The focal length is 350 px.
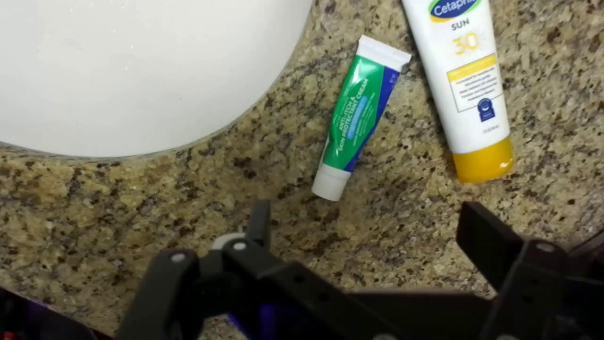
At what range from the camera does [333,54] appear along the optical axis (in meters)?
0.24

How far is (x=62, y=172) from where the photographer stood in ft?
0.81

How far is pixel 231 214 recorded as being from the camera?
27.7cm

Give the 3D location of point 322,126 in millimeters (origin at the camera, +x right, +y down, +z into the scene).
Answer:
(15, -34, 258)

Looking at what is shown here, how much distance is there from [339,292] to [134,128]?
219mm

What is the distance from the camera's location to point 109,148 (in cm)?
25.7

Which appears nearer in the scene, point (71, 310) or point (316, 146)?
point (316, 146)

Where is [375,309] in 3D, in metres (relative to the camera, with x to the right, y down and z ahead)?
(0.018, 0.034, 0.087)

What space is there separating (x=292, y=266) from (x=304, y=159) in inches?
6.82

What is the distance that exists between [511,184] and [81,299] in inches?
14.68

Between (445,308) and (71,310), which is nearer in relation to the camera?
(445,308)

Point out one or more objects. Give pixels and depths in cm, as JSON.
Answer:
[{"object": "worktop", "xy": [118, 213], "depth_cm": 26.4}]

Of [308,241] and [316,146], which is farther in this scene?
[308,241]

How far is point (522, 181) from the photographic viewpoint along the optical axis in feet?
0.97

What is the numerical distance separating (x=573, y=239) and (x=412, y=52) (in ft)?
0.81

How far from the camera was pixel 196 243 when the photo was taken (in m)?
0.28

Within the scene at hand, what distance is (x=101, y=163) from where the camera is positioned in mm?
252

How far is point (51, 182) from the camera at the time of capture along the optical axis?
249 mm
